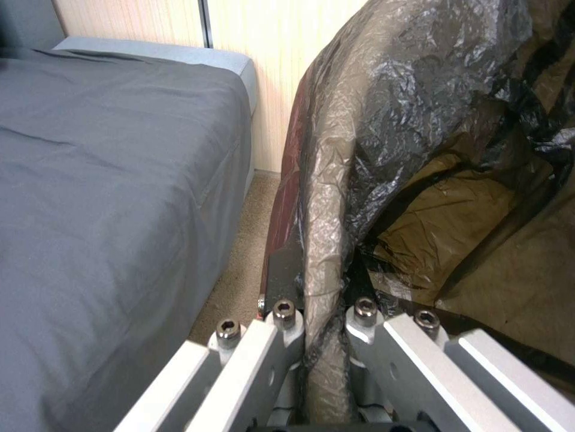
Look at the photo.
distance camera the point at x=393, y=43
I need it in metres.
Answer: Approximately 0.122 m.
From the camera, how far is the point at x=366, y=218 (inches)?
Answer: That's 5.1 in.
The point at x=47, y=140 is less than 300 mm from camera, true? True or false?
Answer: False
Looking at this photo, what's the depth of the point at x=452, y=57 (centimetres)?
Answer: That's 12.4 cm.
